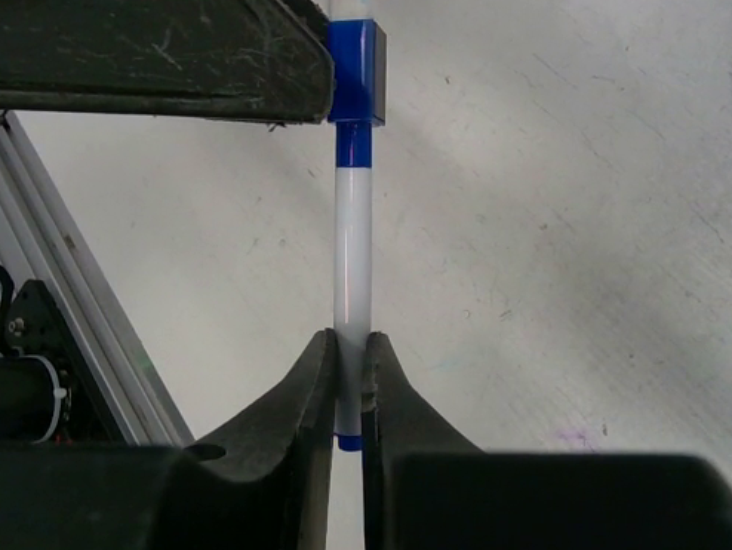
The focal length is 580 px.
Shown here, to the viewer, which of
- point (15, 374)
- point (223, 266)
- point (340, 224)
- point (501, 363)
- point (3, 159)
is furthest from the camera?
point (3, 159)

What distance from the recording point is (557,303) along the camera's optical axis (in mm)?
264

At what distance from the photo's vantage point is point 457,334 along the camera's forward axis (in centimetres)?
28.8

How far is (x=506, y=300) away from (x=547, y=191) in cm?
5.4

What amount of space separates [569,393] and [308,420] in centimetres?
19.3

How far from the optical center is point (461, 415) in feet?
0.925

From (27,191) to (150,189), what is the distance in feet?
0.576

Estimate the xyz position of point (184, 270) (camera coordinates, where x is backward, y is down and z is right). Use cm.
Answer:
(-39.2, -0.3, -12.2)

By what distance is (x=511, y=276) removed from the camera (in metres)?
0.276

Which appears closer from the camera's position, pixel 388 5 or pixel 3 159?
pixel 388 5

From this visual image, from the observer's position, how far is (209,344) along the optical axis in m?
0.374

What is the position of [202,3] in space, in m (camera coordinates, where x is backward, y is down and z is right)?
(-0.106, -0.049, -0.030)

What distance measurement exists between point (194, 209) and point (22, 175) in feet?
0.775

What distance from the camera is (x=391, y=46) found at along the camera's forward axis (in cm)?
32.4

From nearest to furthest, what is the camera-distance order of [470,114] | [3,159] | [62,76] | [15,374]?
[62,76] → [470,114] → [15,374] → [3,159]

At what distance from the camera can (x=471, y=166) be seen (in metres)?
0.292

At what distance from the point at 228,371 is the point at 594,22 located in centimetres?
27.8

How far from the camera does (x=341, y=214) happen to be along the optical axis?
14.2 cm

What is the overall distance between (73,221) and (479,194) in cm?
35.1

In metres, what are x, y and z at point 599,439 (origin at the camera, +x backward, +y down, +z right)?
(-0.248, 0.072, 0.102)

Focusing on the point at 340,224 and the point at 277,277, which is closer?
the point at 340,224

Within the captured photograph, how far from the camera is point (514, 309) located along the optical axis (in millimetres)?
274
